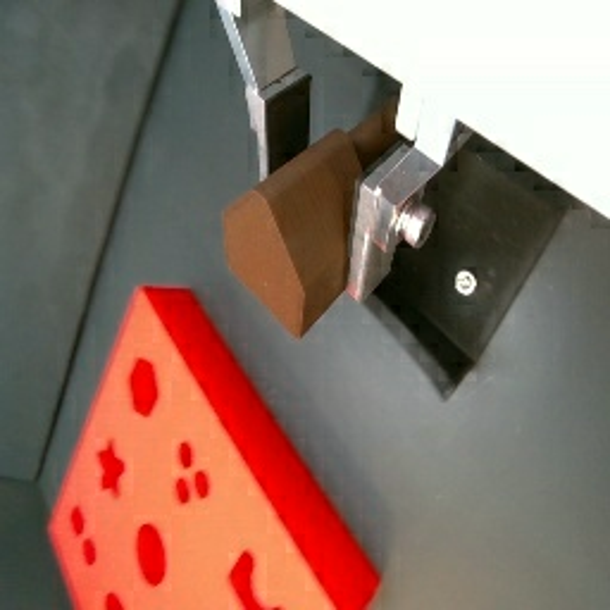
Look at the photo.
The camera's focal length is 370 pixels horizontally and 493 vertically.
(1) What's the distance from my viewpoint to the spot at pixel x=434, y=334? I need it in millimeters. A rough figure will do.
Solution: 193 mm
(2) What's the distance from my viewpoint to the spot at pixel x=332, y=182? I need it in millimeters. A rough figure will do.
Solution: 128 mm
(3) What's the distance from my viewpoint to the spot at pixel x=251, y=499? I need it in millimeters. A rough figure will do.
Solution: 231 mm
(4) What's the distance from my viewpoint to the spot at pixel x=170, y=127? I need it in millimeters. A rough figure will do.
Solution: 343 mm
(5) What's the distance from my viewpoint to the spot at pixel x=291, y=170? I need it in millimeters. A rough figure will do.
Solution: 124 mm
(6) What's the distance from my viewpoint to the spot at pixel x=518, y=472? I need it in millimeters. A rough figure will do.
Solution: 199 mm
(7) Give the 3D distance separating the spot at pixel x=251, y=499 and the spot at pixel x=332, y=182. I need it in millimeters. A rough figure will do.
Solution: 164 mm
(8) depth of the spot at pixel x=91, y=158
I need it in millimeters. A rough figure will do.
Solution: 358 mm
